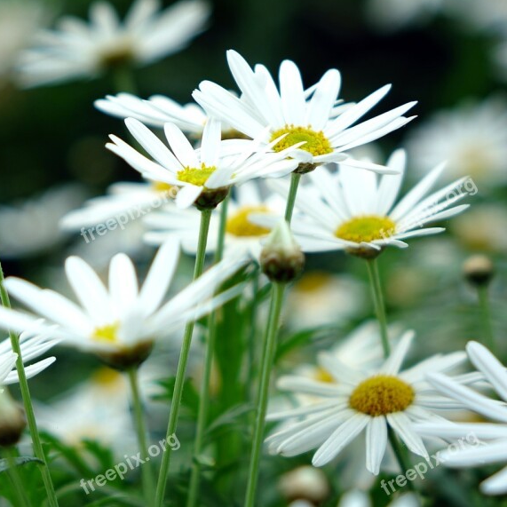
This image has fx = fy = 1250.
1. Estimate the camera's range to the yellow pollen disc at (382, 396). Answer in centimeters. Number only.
25.5
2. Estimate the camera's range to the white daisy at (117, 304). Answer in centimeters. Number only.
22.7
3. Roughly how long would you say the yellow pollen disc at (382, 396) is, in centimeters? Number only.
1.3
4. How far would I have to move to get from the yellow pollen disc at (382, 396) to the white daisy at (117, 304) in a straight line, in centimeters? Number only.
6.4
